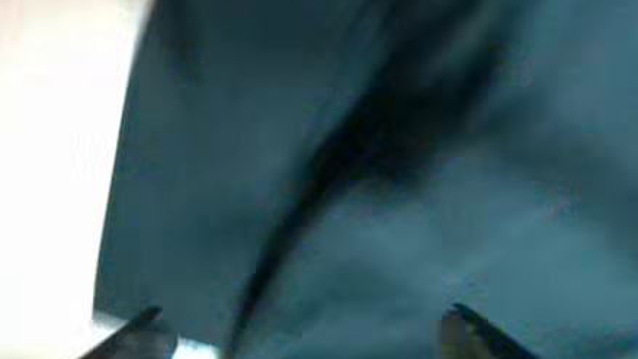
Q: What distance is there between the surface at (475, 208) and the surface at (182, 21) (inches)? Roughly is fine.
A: Around 5 inches.
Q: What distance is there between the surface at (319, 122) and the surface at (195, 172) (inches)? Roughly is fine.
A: Around 2 inches.
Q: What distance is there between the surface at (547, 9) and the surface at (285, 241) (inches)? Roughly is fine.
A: Around 5 inches.
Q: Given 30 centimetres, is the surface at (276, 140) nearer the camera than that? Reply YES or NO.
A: YES.
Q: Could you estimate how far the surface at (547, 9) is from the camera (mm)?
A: Around 157 millimetres.
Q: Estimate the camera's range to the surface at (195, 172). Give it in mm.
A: Around 164 millimetres.
